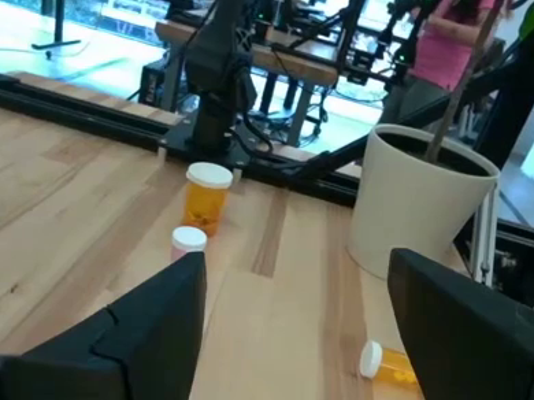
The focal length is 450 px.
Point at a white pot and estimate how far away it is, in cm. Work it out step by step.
Location: (421, 197)
Edge pixels: (359, 193), (466, 220)
Apparent size = √((466 - 359)² + (220 - 193)²) = 110 px
True size ≈ 10.8 cm
Distance = focal length × true size / apparent size = 450 × 10.8 / 110 = 44.2 cm
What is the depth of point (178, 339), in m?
0.082
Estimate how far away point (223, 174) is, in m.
0.453
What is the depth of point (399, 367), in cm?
33.5
